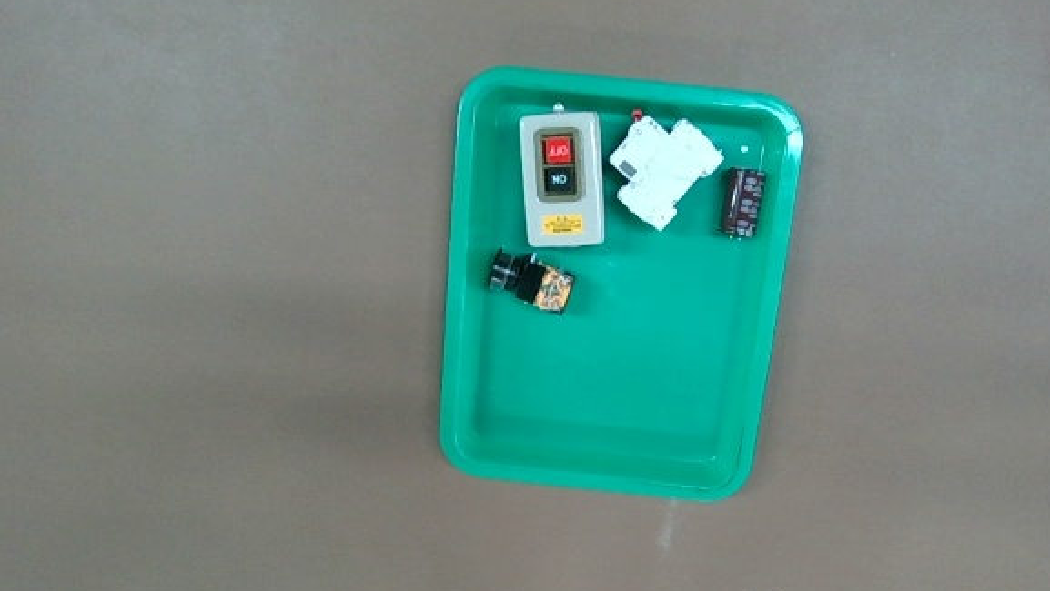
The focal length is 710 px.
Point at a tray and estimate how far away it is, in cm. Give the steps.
Location: (628, 393)
Edge pixels: (591, 487), (635, 80)
Span in pixels = √((635 − 591)² + (487 − 80)²) = 409 px
Physical span ≈ 32.9 cm
Depth = focal length × physical span / span in pixels = 710 × 32.9 / 409 = 57.1 cm
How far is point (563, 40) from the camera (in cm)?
54.1
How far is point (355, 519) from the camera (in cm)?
64.5
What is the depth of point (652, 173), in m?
0.531
